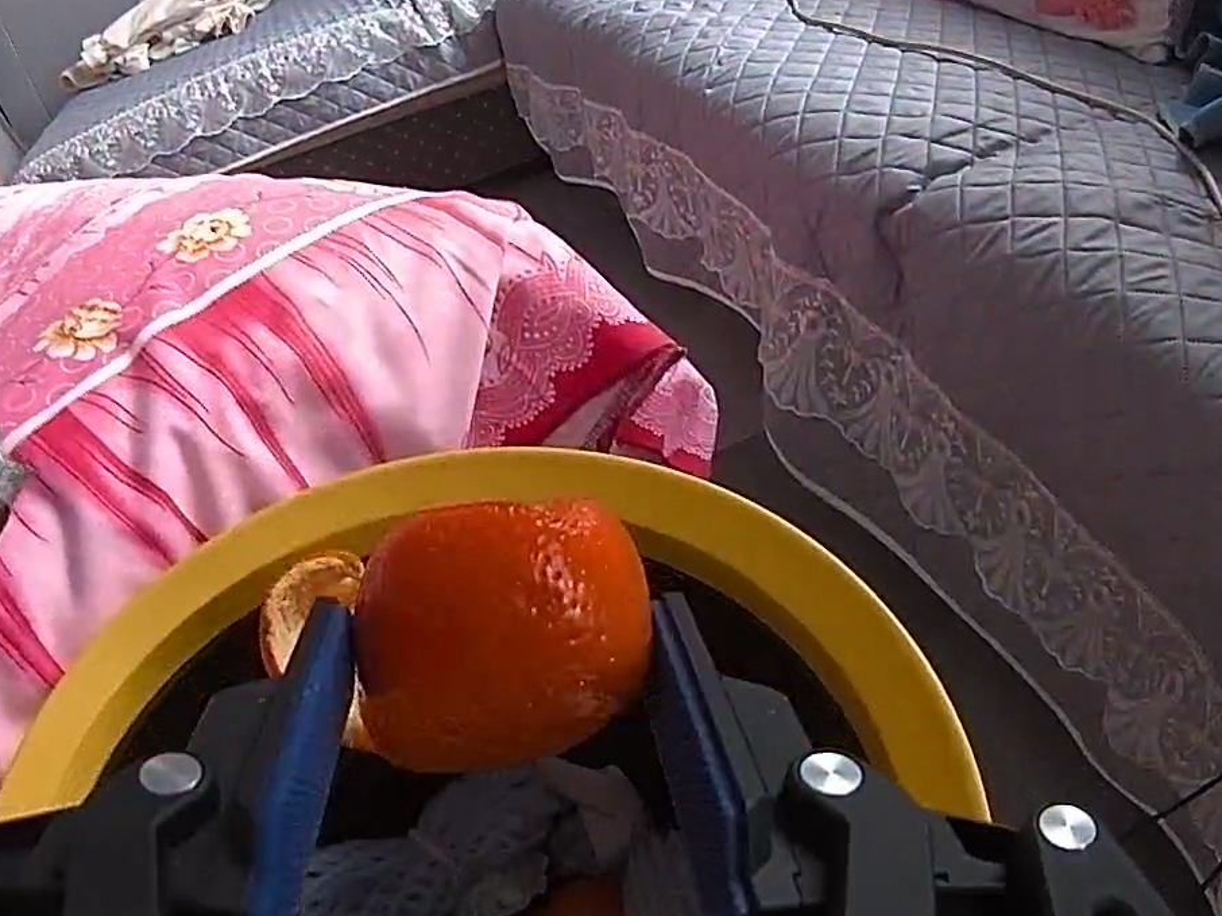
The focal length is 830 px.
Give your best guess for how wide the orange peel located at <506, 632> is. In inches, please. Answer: 1.6
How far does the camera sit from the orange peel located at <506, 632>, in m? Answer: 0.105
